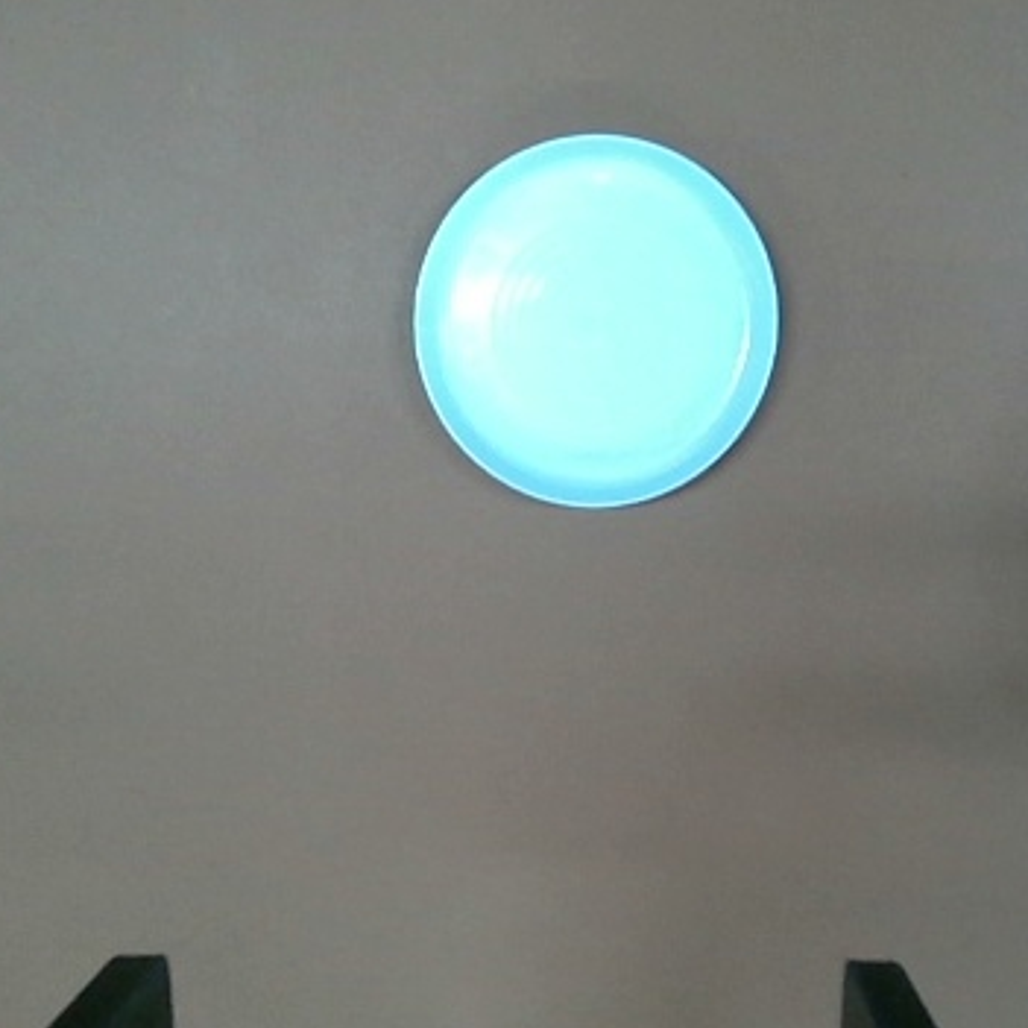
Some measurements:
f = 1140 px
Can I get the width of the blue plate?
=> 0.183 meters
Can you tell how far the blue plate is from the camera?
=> 0.577 meters
